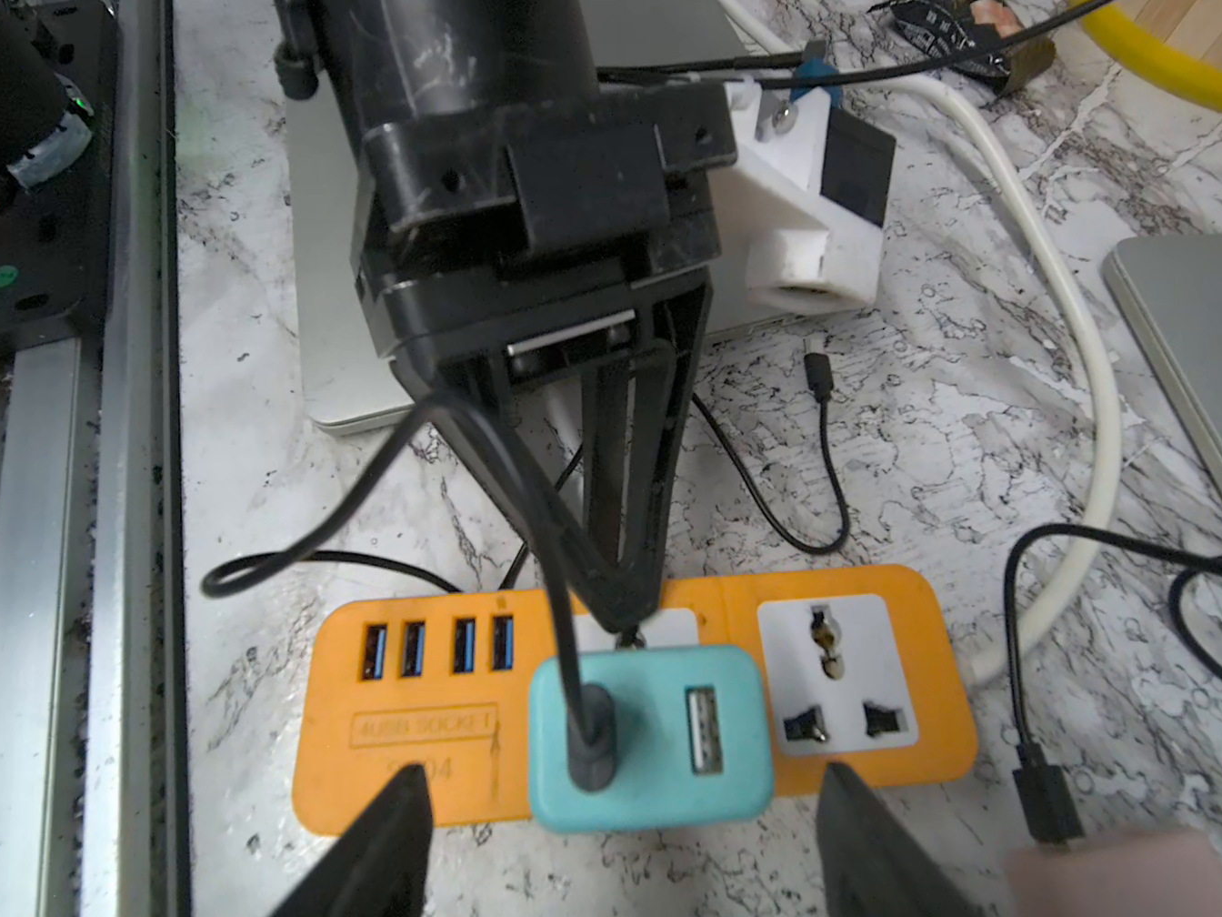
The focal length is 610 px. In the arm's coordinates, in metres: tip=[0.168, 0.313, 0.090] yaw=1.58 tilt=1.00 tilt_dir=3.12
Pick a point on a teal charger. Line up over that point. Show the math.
Teal charger: pixel (652, 739)
Spot straight below the gripper: (635, 809)
Offset right in the image ~ 0.003 m
Offset up in the image ~ 0.009 m
Image right, in the arm's axes = (cos(yaw), sin(yaw)) = (cos(1.58), sin(1.58)) = (-0.009, 1.000)
Image up, in the arm's axes = (-sin(yaw), cos(yaw)) = (-1.000, -0.009)
Move = offset right * image right + offset up * image up = 0.003 * (-0.009, 1.000) + 0.009 * (-1.000, -0.009) = (-0.009, 0.003) m
Goal = tip + move = (0.168, 0.313) + (-0.009, 0.003) = (0.159, 0.316) m
Length of the move = sqrt((-0.009)**2 + 0.003**2) = 0.009 m
Lined up before moving (within 0.02 m)? 0.009 < 0.02, so yes
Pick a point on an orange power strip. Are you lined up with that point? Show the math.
Orange power strip: pixel (325, 750)
Spot straight below the gripper: (635, 809)
Offset right in the image ~ -0.068 m
Offset up in the image ~ 0.013 m
Image right, in the arm's axes = (cos(yaw), sin(yaw)) = (cos(1.58), sin(1.58)) = (-0.009, 1.000)
Image up, in the arm's axes = (-sin(yaw), cos(yaw)) = (-1.000, -0.009)
Move = offset right * image right + offset up * image up = -0.068 * (-0.009, 1.000) + 0.013 * (-1.000, -0.009) = (-0.012, -0.068) m
Goal = tip + move = (0.168, 0.313) + (-0.012, -0.068) = (0.156, 0.245) m
Length of the move = sqrt((-0.012)**2 + (-0.068)**2) = 0.069 m
Lined up (within 0.02 m)? 0.069 >= 0.02, so no
